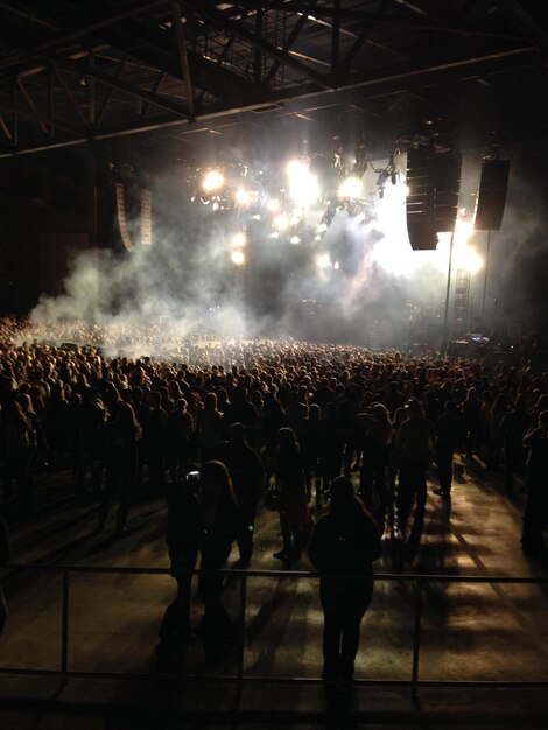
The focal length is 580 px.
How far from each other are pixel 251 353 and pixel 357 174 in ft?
23.0

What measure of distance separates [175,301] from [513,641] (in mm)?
29942

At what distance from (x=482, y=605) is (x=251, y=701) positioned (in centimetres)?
299

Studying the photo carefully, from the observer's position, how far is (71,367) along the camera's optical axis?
1320 centimetres

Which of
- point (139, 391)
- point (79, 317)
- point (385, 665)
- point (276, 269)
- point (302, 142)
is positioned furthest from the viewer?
point (276, 269)

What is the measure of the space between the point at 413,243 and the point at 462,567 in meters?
8.33

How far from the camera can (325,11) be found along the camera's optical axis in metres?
6.76

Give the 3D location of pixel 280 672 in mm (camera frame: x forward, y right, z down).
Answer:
(4648, 51, 2457)

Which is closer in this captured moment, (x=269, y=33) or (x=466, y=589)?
(x=466, y=589)

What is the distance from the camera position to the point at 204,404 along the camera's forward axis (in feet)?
30.2

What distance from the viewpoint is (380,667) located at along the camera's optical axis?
4.78m

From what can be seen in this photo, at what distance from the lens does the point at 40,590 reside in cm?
598

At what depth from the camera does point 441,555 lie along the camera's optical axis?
291 inches

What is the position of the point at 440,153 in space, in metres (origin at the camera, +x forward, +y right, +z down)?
(12.93, 3.70, -4.71)

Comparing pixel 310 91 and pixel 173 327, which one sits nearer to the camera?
pixel 310 91

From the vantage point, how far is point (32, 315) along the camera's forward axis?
30375 millimetres

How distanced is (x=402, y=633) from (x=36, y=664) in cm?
316

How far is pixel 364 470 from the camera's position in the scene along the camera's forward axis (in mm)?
8805

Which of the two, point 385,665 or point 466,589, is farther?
point 466,589

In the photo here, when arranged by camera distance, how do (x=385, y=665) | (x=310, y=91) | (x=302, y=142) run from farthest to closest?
(x=302, y=142) → (x=310, y=91) → (x=385, y=665)

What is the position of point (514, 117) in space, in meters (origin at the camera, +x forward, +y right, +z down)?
(12.97, 5.37, -5.53)

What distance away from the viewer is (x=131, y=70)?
14.3 m

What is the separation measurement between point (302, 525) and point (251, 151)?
48.8 feet
